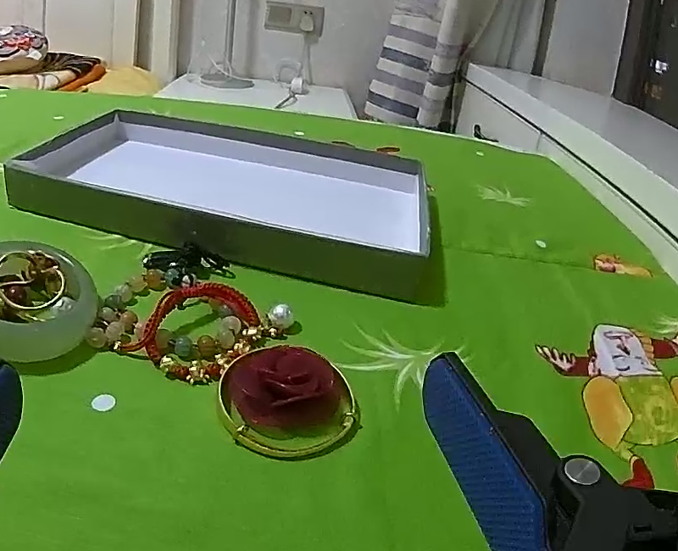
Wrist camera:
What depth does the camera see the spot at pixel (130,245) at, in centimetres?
Its depth is about 31.3 centimetres.
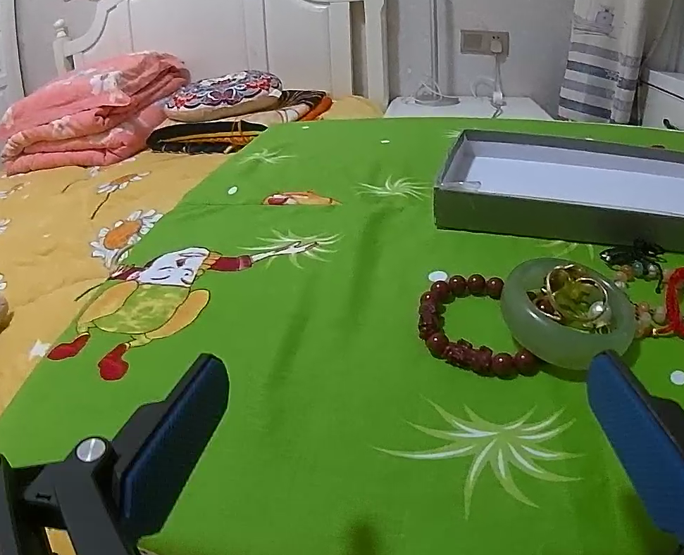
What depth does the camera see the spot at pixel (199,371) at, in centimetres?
Its depth is about 10.7 centimetres.
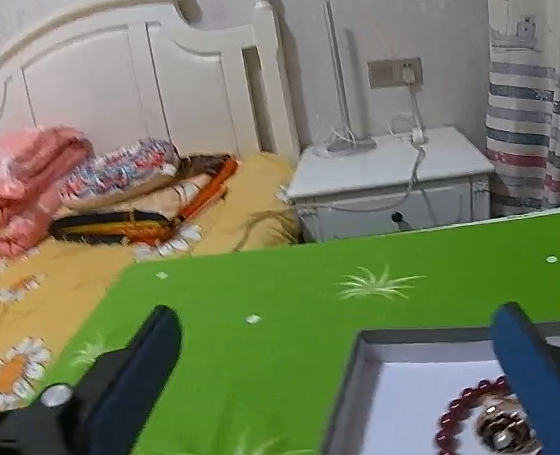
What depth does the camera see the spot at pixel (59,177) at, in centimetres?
Its depth is about 126.5 centimetres.
